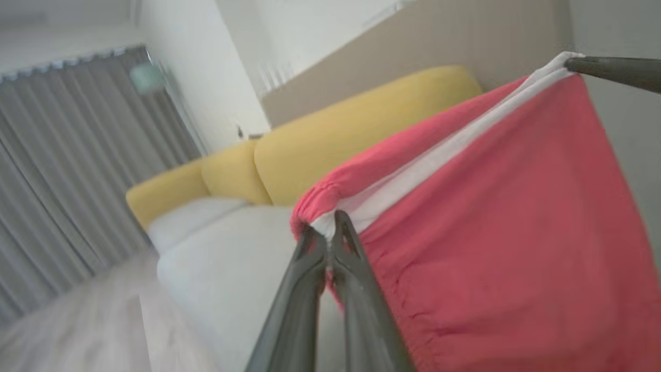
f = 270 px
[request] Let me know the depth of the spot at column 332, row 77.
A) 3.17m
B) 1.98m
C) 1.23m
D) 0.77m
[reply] C) 1.23m
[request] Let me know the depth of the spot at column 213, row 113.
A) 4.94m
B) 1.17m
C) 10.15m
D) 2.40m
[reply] D) 2.40m
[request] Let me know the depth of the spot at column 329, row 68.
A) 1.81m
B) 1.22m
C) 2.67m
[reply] B) 1.22m
